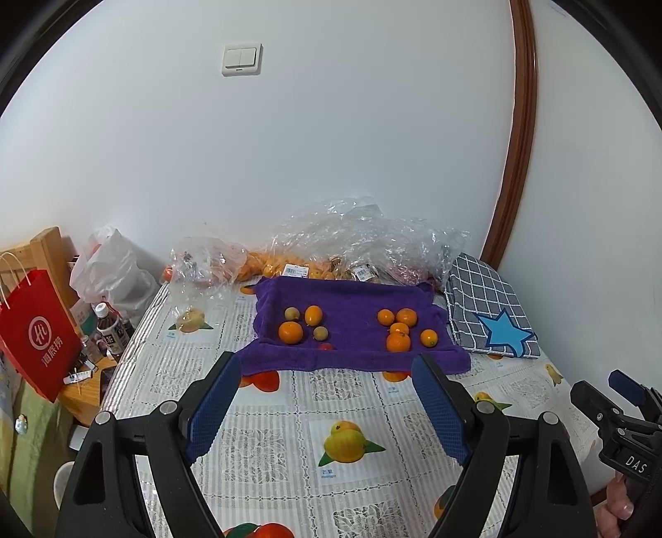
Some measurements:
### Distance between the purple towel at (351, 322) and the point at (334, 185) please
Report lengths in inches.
about 13.4 inches

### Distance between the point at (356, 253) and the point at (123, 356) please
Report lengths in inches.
about 21.7 inches

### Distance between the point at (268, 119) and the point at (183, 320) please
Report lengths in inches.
about 18.5 inches

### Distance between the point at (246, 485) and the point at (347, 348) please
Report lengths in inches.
about 10.8 inches

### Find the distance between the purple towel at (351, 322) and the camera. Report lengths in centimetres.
about 48.4 centimetres

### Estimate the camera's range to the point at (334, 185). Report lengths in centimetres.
about 59.9 centimetres

